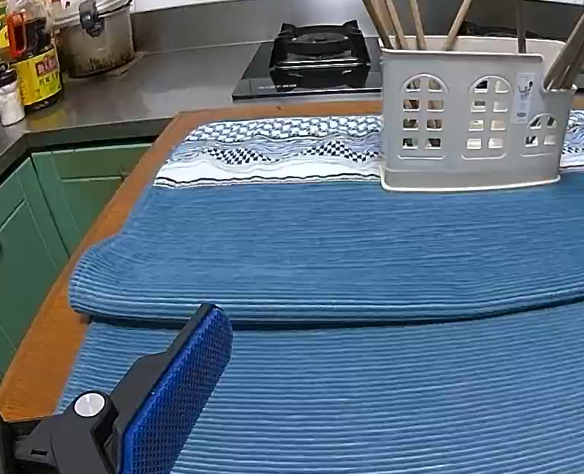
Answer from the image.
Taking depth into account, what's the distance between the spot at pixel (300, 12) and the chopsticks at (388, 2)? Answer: roughly 79.3 cm
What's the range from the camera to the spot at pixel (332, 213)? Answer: roughly 41.8 cm
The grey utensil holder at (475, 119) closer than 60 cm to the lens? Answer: yep
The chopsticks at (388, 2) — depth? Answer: roughly 38.3 cm
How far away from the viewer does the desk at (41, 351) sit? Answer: roughly 32.8 cm
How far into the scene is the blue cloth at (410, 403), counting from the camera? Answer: roughly 26.0 cm
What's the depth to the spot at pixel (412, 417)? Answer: roughly 25.1 cm
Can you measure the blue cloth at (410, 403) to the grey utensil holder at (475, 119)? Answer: roughly 26.2 cm
